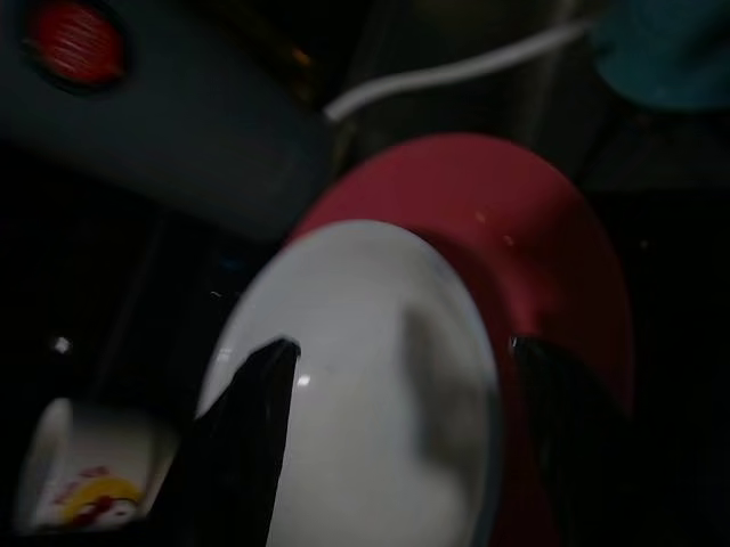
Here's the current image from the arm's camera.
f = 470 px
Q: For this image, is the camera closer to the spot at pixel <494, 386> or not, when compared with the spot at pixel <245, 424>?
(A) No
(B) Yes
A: A
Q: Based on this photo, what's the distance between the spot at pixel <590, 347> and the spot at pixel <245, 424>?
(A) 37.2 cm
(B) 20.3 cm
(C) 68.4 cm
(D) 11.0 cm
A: D
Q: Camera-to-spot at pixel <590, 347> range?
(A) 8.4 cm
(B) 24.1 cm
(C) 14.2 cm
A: C
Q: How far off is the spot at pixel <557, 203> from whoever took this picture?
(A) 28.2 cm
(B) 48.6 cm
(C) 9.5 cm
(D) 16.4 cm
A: D
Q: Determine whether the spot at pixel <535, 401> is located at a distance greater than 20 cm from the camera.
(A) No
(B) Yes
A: A
